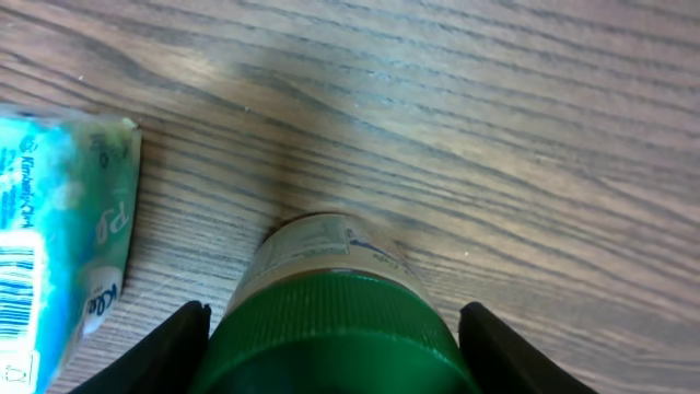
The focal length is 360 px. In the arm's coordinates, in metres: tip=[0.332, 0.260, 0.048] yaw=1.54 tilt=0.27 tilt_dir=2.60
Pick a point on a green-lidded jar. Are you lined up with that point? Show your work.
Green-lidded jar: pixel (331, 328)
Going straight down, the gripper lands at: (329, 255)
Error right in the picture ~ -0.006 m
Error up in the picture ~ 0.017 m (measured parallel to the ground, though from here the point appears below the landing spot)
Picture right, in the arm's axes = (cos(yaw), sin(yaw)) = (cos(1.54), sin(1.54)) = (0.031, 1.000)
Picture up, in the arm's axes = (-sin(yaw), cos(yaw)) = (-1.000, 0.031)
Move = error right * picture right + error up * picture up = -0.006 * (0.031, 1.000) + 0.017 * (-1.000, 0.031) = (-0.017, -0.005) m
Target = tip + move = (0.332, 0.260) + (-0.017, -0.005) = (0.315, 0.255) m
Distance to move = sqrt((-0.017)**2 + (-0.005)**2) = 0.018 m
Lined up (within 0.02 m)? 0.018 < 0.02, so yes
